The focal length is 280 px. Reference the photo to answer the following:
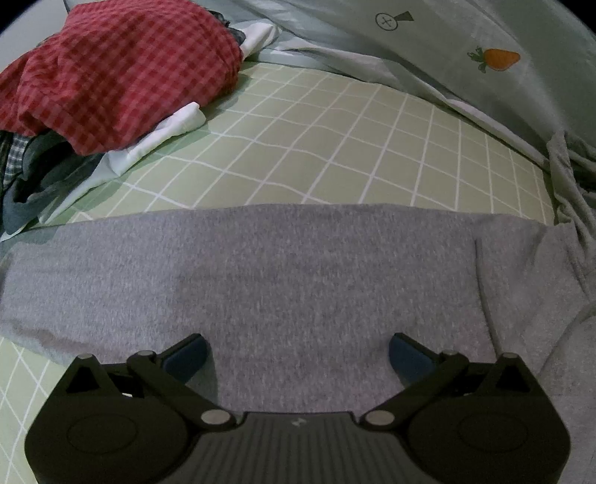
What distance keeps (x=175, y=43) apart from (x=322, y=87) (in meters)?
0.19

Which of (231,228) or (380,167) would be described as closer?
(231,228)

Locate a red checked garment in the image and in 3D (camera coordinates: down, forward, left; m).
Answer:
(123, 71), at (-0.191, 0.179, 0.171)

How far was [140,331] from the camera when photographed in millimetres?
149

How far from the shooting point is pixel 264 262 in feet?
0.57

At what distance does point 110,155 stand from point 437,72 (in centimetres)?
38.6

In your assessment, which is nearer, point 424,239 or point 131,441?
point 131,441

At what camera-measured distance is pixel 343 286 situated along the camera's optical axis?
165mm

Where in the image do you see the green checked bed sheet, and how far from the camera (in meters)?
(335, 149), 0.231 meters

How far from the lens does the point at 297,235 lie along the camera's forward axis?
183 millimetres

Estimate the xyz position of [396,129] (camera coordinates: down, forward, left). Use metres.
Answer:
(-0.143, 0.252, -0.105)

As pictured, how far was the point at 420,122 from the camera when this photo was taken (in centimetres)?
26.4

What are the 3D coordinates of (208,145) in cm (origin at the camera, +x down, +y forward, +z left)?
(-11.5, 23.8, 8.6)

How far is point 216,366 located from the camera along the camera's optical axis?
14.1 cm

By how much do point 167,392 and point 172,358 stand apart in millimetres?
34

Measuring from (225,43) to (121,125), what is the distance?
16.1 centimetres

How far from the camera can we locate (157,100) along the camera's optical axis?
0.684 feet

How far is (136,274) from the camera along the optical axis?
0.17 m

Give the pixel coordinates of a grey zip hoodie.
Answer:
(291, 276)

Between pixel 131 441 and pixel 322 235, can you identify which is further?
pixel 322 235
